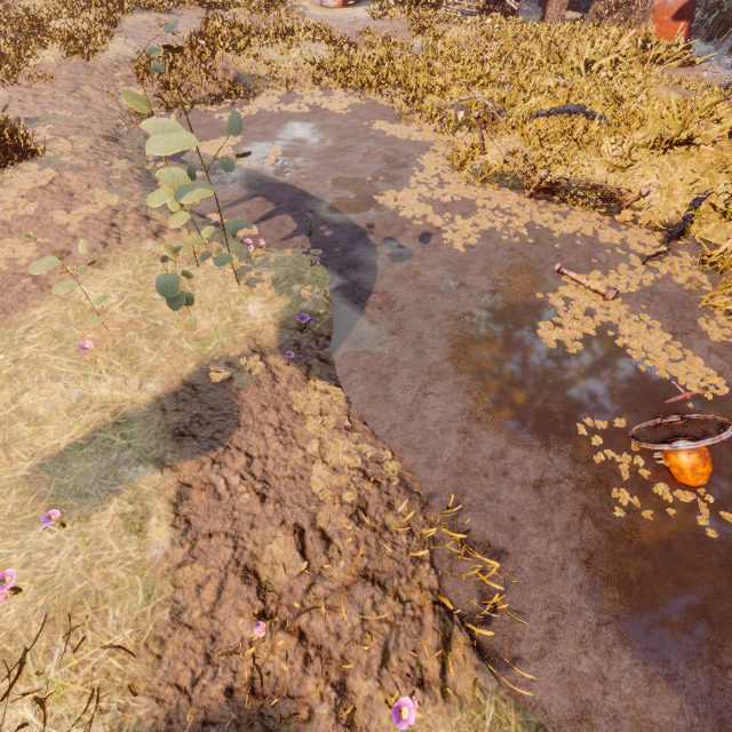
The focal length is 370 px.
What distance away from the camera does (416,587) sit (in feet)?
12.2

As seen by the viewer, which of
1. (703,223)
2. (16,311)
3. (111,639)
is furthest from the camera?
(703,223)

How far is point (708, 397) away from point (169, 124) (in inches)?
320

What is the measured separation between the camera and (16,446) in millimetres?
3961

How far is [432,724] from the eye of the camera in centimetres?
307

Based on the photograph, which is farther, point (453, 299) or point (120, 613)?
point (453, 299)

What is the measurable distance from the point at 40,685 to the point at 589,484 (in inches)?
224

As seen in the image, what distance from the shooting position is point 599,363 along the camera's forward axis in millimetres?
5738

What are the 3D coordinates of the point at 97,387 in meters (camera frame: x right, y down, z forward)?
(-3.31, 0.26, 4.52)

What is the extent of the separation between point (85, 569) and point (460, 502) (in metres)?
3.82

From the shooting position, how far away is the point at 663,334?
6156 mm

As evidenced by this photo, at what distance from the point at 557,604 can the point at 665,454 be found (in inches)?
95.1

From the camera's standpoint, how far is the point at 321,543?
381cm

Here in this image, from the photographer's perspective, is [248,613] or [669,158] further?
[669,158]

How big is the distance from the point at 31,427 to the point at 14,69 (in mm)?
12837

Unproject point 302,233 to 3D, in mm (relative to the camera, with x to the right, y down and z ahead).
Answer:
(-1280, -2665, 7383)

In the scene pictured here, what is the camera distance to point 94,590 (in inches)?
128

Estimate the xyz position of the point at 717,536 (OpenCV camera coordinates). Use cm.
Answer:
(409, 199, 425)

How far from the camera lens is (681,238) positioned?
26.1ft

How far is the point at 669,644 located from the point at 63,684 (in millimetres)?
5454

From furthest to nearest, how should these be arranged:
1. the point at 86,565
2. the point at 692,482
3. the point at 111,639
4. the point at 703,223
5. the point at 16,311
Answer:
the point at 703,223 > the point at 16,311 > the point at 692,482 > the point at 86,565 > the point at 111,639

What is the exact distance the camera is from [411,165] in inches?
368

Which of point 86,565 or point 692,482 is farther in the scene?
point 692,482
